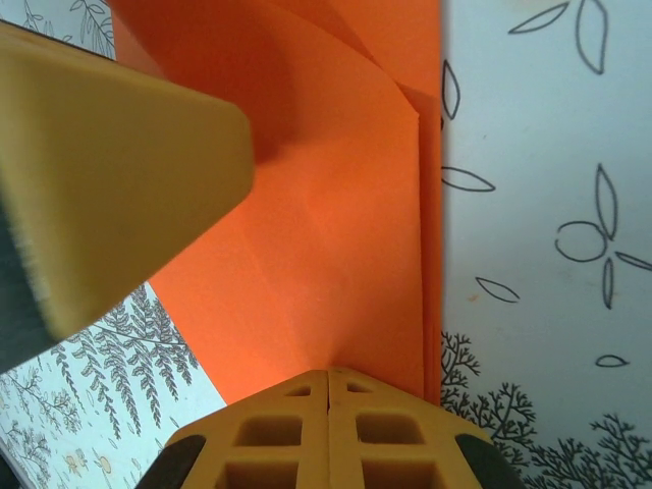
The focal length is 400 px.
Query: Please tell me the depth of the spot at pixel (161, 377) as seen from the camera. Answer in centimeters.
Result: 14 centimeters.
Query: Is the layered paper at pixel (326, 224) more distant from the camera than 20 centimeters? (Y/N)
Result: N.
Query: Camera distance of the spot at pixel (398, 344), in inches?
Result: Its depth is about 3 inches.
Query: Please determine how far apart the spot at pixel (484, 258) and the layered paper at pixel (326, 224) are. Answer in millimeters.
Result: Approximately 31 millimeters.
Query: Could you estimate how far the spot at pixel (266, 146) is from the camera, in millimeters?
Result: 88 millimeters.
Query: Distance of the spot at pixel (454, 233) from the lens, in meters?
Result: Approximately 0.07 meters.
